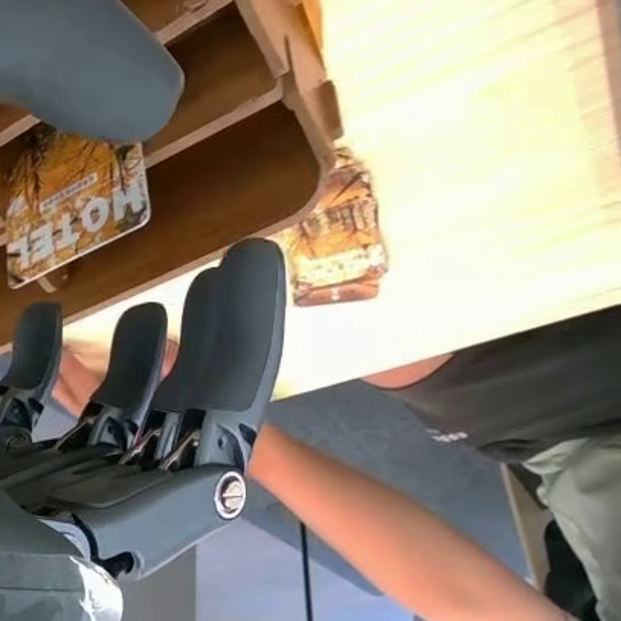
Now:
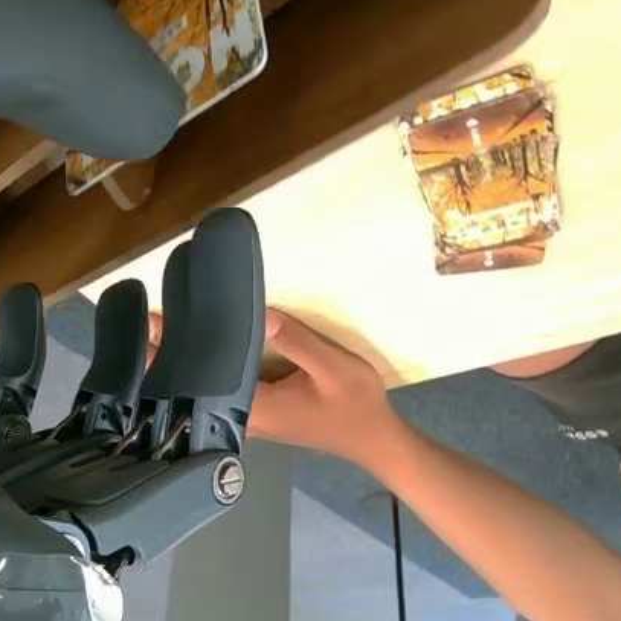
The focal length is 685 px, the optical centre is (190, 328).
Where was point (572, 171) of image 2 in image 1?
[390, 227]
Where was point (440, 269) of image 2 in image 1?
[297, 302]
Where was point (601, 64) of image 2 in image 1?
[402, 149]
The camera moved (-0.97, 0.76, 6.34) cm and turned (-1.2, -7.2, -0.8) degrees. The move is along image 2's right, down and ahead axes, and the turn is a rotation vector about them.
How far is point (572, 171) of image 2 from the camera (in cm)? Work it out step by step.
In image 1: (390, 227)
Lens distortion: small
Corrected for the turn = (390, 227) rotated by (1.2, 7.2, 0.8) degrees = (490, 211)
Parallax in x = 490 - 572 = -82 px
Pixels from centre = 490 - 190 = 300 px
Depth = (focal length × move right - pixels from centre × move ahead) / parallax = (685 × (-0.97) - 300 × 6.34) / (-82) = (-664.45 - 1902) / (-82) = -2566.45 / (-82) = 31.3 cm
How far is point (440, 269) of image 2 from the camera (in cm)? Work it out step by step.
In image 1: (297, 302)
Lens distortion: small
Corrected for the turn = (297, 302) rotated by (1.2, 7.2, 0.8) degrees = (388, 289)
Parallax in x = 388 - 440 = -52 px
Pixels from centre = 388 - 190 = 198 px
Depth = (focal length × move right - pixels from centre × move ahead) / parallax = (685 × (-0.97) - 198 × 6.34) / (-52) = (-664.45 - 1255.32) / (-52) = -1919.77 / (-52) = 36.9 cm
